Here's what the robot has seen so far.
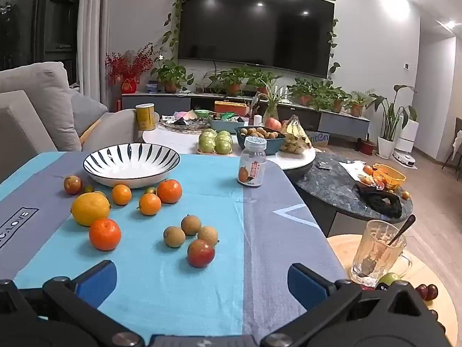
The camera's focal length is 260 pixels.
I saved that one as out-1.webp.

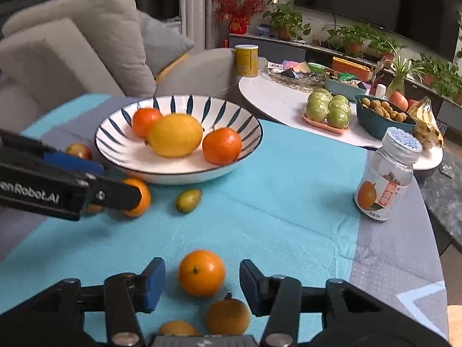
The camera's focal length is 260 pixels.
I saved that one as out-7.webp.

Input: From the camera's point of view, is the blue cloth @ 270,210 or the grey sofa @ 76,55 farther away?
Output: grey sofa
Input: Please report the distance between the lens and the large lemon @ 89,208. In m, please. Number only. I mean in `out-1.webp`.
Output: 0.324
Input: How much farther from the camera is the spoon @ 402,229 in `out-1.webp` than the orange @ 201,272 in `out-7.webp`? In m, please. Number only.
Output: 0.250
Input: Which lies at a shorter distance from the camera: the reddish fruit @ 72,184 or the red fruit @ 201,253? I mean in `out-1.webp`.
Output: red fruit
